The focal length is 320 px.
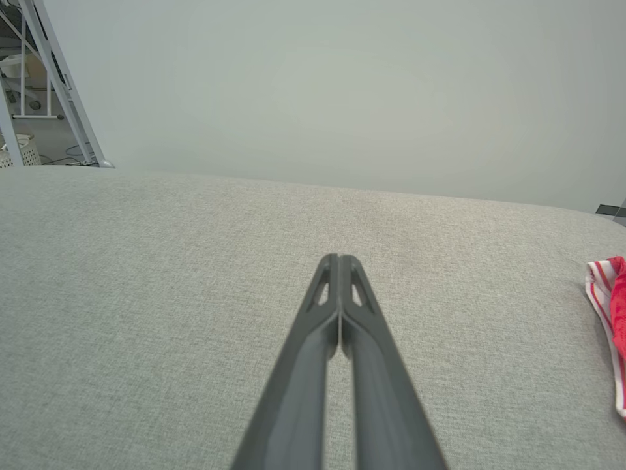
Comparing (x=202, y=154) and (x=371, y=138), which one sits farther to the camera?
(x=202, y=154)

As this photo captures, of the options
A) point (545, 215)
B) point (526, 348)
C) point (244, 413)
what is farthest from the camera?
point (545, 215)

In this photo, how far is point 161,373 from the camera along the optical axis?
0.753 ft

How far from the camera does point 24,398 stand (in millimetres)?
219

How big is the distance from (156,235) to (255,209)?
11.5 centimetres

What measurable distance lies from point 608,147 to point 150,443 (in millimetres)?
738

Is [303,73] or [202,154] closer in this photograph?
[303,73]

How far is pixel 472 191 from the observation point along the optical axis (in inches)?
24.54

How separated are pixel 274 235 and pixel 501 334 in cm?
23.7

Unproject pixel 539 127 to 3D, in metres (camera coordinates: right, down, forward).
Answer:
(0.391, -0.185, 0.524)

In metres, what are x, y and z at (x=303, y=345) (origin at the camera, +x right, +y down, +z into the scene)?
(-0.002, 0.025, 0.072)

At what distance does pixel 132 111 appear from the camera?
0.750 metres

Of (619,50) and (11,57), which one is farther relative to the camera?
(11,57)

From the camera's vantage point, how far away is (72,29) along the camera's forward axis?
0.669 meters

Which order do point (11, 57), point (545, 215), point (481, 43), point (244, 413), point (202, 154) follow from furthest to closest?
point (11, 57)
point (202, 154)
point (481, 43)
point (545, 215)
point (244, 413)

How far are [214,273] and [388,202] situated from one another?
25.0 centimetres

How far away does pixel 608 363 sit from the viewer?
0.227 meters

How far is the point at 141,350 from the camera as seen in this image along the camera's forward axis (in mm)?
245

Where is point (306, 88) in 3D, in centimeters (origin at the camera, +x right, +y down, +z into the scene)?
(-1.2, -27.8, 60.4)

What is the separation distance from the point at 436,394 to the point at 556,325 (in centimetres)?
13.3

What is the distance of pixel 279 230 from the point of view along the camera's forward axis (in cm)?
36.4

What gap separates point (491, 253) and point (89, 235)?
443 millimetres

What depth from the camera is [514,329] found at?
253 mm
